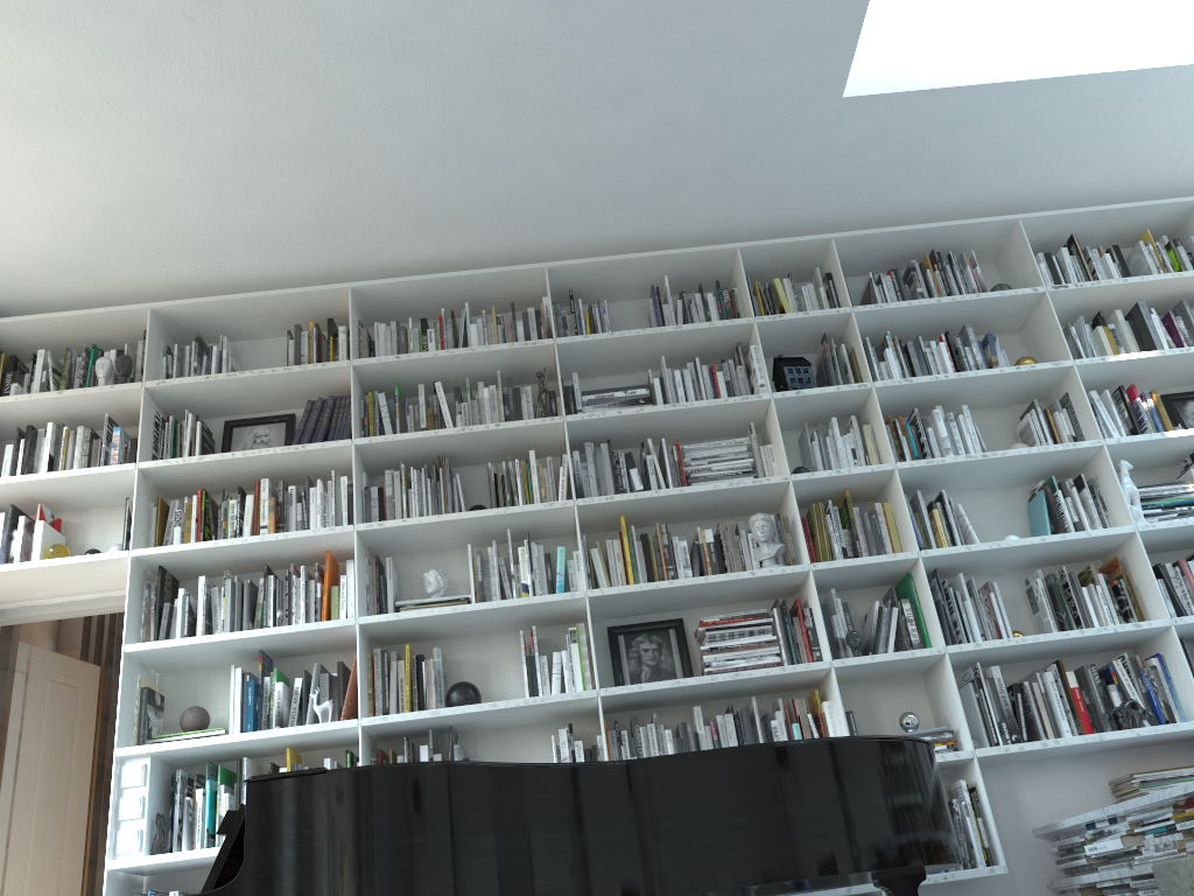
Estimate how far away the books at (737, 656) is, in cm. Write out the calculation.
Endpoints: (704, 664), (780, 652)
Actual size ≈ 29.4 cm
Size in the image = √((780 - 704)² + (664 - 652)²) = 77 px
Focal length ≈ 1030 px
Depth = focal length × actual size / size in the image = 1030 × 29.4 / 77 = 393.3 cm
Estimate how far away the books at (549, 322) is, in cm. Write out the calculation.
Endpoints: (545, 296), (552, 342)
Actual size ≈ 20.3 cm
Size in the image = √((552 - 545)² + (342 - 296)²) = 47 px
Depth = focal length × actual size / size in the image = 1030 × 20.3 / 47 = 444.9 cm
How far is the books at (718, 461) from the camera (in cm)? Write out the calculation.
Endpoints: (685, 461), (752, 460)
Actual size ≈ 27.5 cm
Size in the image = √((752 - 685)² + (461 - 460)²) = 67 px
Depth = focal length × actual size / size in the image = 1030 × 27.5 / 67 = 422.8 cm
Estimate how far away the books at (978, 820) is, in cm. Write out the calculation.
Endpoints: (970, 787), (990, 865)
Actual size ≈ 27.7 cm
Size in the image = √((990 - 970)² + (865 - 787)²) = 81 px
Depth = focal length × actual size / size in the image = 1030 × 27.7 / 81 = 352.2 cm
